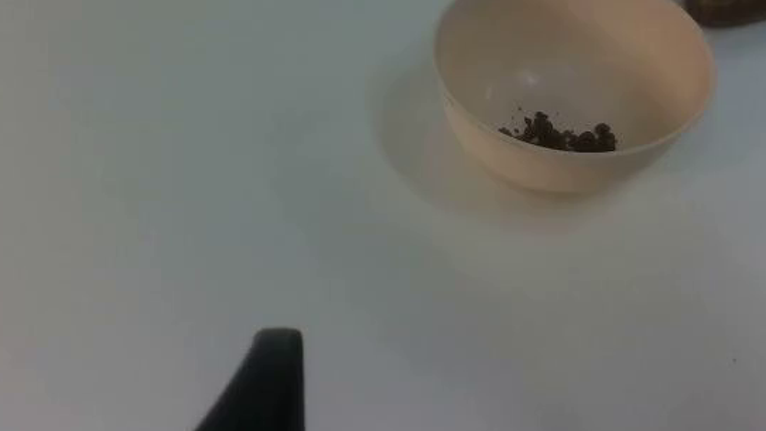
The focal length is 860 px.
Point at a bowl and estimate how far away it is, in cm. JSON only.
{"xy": [584, 47], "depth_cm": 52.4}
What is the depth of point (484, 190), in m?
0.491
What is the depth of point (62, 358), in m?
0.427
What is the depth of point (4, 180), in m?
0.501
